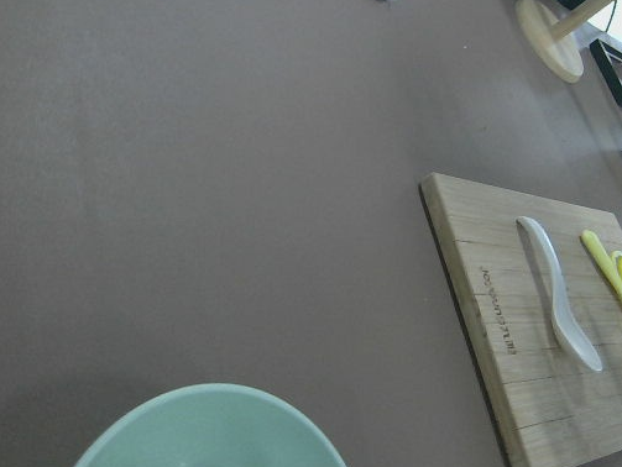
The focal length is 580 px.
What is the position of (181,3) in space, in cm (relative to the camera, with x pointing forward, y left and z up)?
(39.9, 9.0, 16.0)

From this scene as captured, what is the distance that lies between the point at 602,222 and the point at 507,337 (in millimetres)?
291

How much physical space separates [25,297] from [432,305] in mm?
273

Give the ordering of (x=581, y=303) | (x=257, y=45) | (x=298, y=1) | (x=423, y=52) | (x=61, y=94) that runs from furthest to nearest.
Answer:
(x=423, y=52)
(x=581, y=303)
(x=298, y=1)
(x=257, y=45)
(x=61, y=94)

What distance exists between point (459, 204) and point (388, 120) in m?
0.095

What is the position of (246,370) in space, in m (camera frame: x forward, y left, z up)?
(0.304, 0.034, -0.072)

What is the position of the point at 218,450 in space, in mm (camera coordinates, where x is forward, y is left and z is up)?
(248, 40, -93)

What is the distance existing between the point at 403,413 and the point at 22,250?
0.235 m

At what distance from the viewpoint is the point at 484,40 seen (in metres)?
0.714

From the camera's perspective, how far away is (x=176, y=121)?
35.0 centimetres

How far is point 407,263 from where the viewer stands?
425mm

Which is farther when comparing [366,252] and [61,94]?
[366,252]

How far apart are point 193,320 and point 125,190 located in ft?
0.257

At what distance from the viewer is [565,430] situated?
424 millimetres

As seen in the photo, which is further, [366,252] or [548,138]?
[548,138]

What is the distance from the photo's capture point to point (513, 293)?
0.464 m

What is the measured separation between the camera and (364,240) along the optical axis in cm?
40.7

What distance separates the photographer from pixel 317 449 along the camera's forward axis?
0.246 meters

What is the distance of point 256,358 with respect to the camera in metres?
0.311

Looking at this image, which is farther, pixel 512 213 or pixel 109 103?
pixel 512 213

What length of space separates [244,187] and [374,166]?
0.133 m

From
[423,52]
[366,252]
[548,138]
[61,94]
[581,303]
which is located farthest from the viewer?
[548,138]

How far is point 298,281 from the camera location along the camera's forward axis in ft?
1.158
